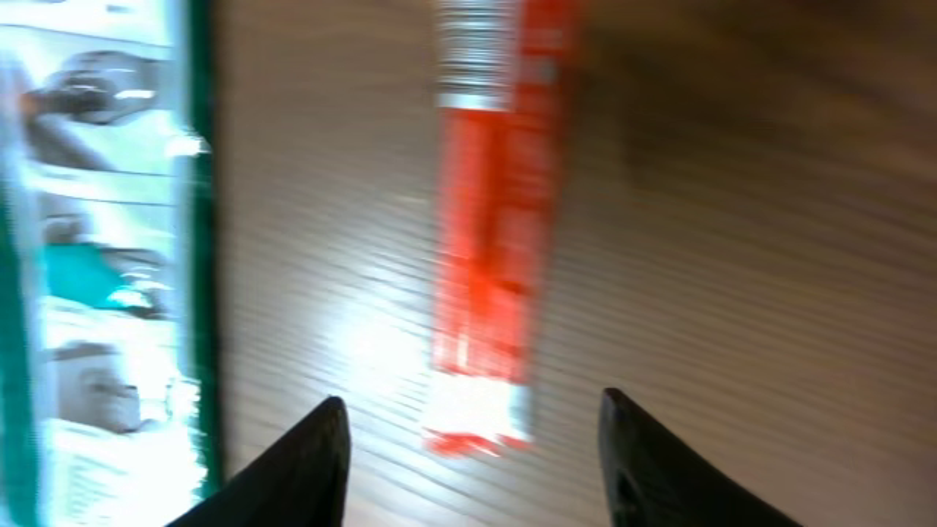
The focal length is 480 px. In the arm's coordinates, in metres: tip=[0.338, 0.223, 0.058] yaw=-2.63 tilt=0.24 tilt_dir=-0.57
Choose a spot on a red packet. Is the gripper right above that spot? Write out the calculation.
Red packet: pixel (491, 220)
Going straight down, the gripper lands at: (487, 324)
Error right in the image ≈ 0.000 m
Error up in the image ≈ 0.035 m
Image right, in the arm's axes = (cos(yaw), sin(yaw)) = (cos(-2.63), sin(-2.63)) = (-0.872, -0.490)
Image up, in the arm's axes = (-sin(yaw), cos(yaw)) = (0.490, -0.872)
Move = error right × image right + error up × image up = 0.000 × (-0.872, -0.490) + 0.035 × (0.490, -0.872) = (0.017, -0.031) m
Goal = tip + move = (0.338, 0.223) + (0.017, -0.031) = (0.355, 0.192) m
Distance to move = √(0.017² + (-0.031)²) = 0.035 m
Lined up (within 0.02 m)? 0.035 ≥ 0.02, so no
